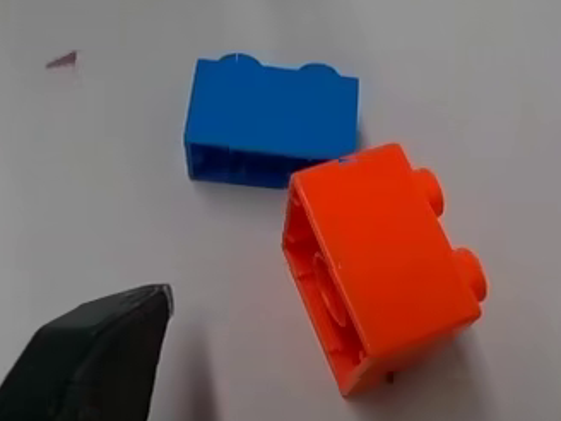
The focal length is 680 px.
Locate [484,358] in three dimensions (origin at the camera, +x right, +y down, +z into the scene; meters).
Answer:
(0.039, 0.028, 0.125)

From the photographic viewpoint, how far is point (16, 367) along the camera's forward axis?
0.237 feet

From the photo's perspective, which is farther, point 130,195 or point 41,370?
point 130,195

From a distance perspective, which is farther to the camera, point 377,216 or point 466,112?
point 466,112

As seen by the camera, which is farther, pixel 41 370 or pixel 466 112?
pixel 466 112

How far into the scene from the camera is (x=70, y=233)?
13.3 centimetres

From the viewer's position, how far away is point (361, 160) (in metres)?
0.108

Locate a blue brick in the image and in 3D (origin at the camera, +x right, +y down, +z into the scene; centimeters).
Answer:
(271, 120), at (-0.2, -1.7, 12.9)

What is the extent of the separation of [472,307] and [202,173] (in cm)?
6.3

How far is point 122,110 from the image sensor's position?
0.479 ft

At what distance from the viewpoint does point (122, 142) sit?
14.2 cm

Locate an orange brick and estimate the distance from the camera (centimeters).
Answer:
(380, 262), 10.1 centimeters

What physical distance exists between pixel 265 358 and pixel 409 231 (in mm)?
38

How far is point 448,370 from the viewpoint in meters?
0.124

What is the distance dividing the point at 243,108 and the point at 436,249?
4.8 centimetres

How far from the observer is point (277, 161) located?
132 mm

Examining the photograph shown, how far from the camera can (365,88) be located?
0.153m

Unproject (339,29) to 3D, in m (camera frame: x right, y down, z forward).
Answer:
(0.014, -0.042, 0.159)
